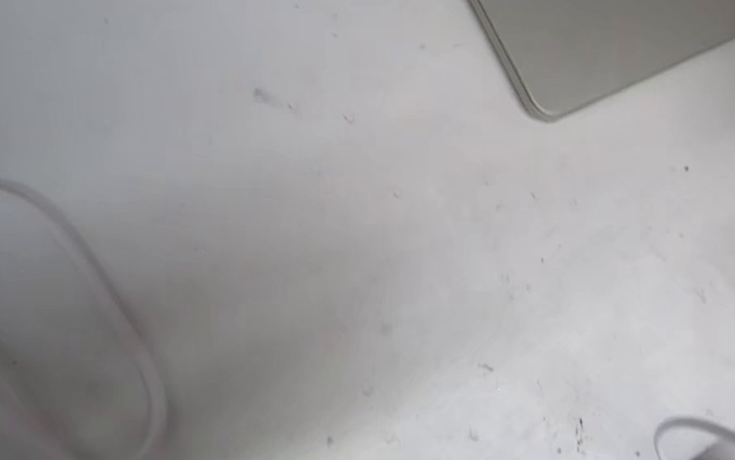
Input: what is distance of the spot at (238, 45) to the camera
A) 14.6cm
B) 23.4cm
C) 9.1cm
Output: B) 23.4cm
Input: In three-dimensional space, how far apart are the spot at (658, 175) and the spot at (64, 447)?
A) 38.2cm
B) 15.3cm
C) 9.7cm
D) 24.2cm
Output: D) 24.2cm
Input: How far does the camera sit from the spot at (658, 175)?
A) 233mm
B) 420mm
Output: A) 233mm
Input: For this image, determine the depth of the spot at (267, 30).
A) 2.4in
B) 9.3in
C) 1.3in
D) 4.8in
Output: B) 9.3in
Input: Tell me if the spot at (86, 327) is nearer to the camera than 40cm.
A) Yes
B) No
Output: A) Yes
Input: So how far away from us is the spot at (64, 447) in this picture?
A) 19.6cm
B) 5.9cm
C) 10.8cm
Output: A) 19.6cm
